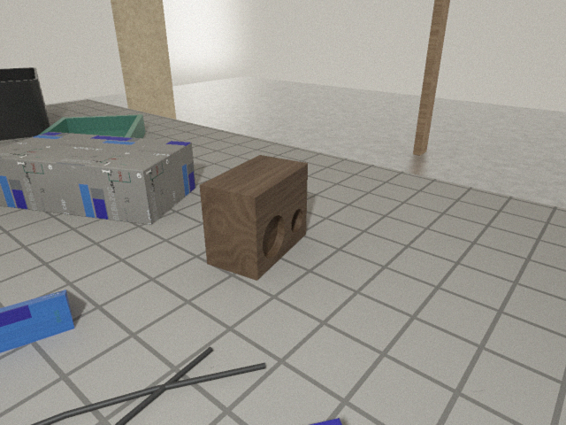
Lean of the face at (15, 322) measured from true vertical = 0°
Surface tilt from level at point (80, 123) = 90°
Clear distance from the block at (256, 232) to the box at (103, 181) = 83 millimeters
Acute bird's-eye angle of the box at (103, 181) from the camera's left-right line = 14°
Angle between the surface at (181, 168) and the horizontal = 90°
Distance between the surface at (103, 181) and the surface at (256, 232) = 169 millimeters
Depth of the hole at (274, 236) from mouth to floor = 6 millimeters
